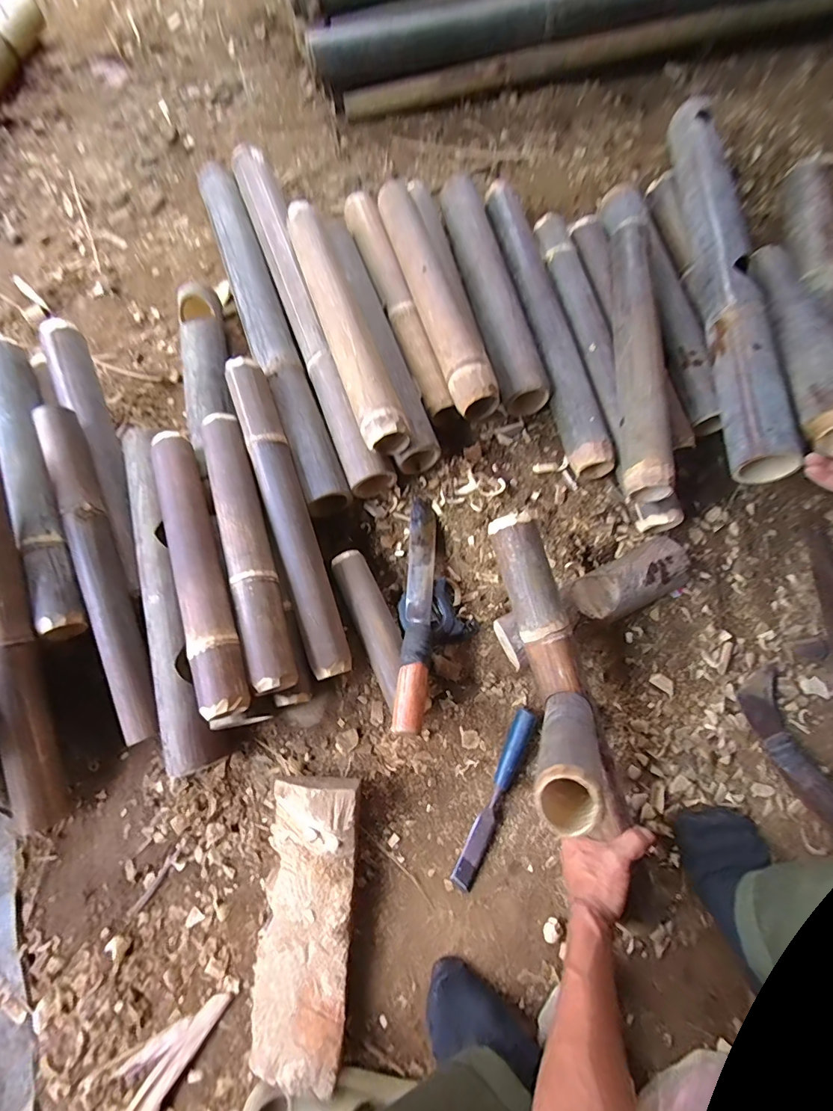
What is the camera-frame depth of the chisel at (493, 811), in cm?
55.7
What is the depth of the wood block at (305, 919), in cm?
51.5
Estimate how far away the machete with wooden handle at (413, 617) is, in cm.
59.8
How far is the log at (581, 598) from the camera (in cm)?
59.8
